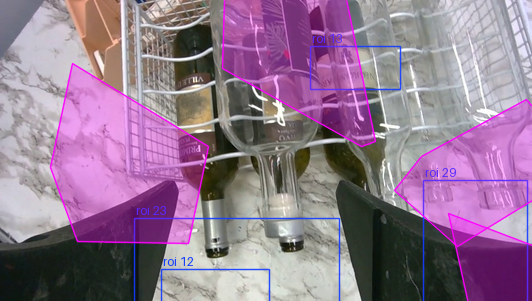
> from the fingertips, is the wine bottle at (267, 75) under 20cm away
Yep
